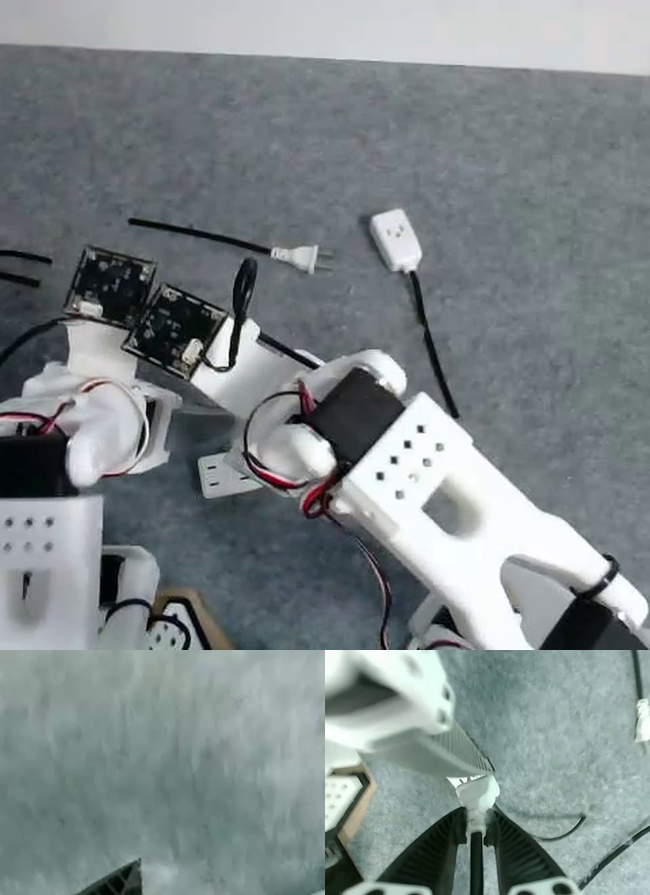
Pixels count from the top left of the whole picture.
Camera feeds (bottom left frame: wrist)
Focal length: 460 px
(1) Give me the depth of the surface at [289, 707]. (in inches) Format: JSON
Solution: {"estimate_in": 7.8}
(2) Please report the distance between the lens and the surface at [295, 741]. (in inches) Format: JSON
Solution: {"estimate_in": 7.7}
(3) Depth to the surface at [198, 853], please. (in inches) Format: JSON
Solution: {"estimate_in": 7.8}
